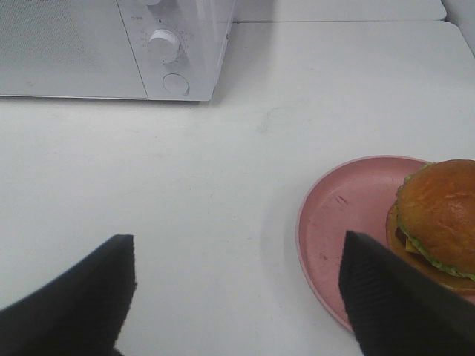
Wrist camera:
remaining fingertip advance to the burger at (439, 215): 16cm
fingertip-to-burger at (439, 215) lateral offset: right 16cm
